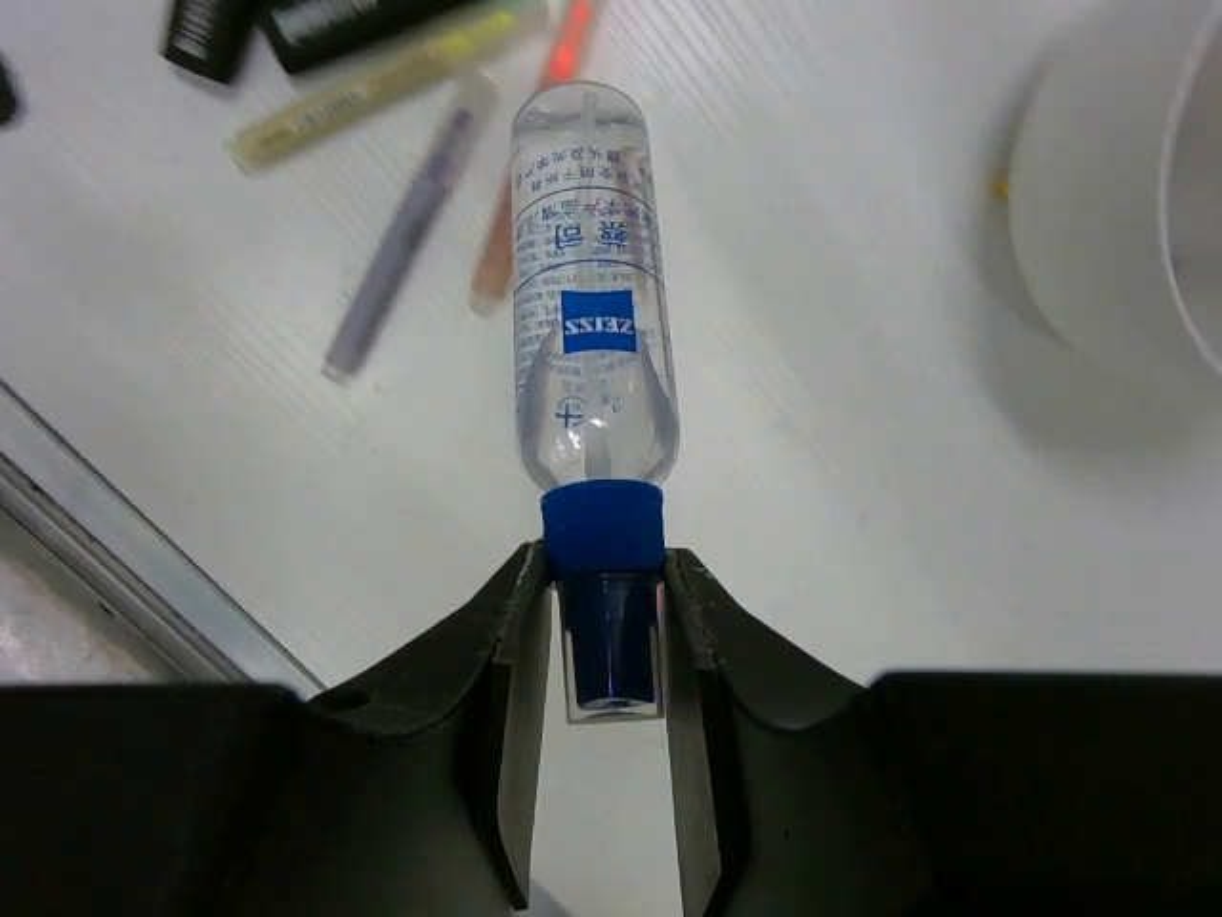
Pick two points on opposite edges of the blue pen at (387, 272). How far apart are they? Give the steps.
Actual span ≈ 12.0 cm
Endpoints: (333, 379), (487, 78)
Span in pixels = √((487 - 333)² + (379 - 78)²) = 338 px
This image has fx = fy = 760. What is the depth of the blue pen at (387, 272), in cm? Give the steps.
Depth = focal length · actual span / span in pixels = 760 · 12.0 / 338 = 27.0 cm
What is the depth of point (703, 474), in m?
0.296
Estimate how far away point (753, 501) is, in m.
0.300
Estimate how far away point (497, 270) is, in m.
0.272
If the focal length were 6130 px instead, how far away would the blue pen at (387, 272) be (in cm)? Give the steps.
Depth = focal length · actual span / span in pixels = 6130 · 12.0 / 338 = 217.6 cm
